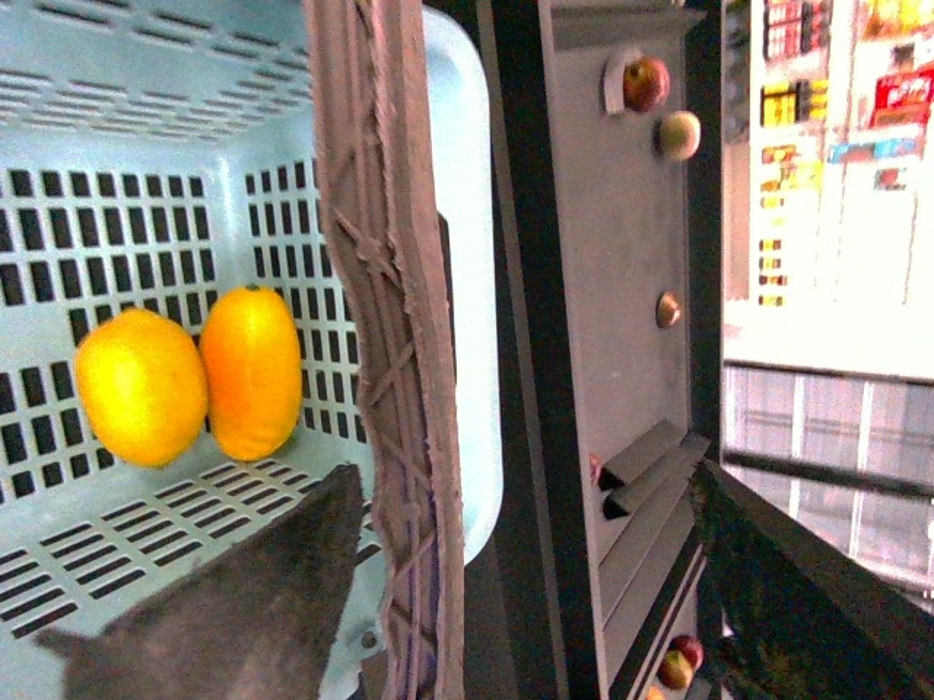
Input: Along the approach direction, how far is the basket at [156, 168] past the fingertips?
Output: Approximately 27.9 cm.
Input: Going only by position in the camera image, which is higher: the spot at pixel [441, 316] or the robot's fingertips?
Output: The spot at pixel [441, 316].
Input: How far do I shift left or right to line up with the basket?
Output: Left by 19.3 cm.
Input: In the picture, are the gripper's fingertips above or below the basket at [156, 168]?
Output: Below.
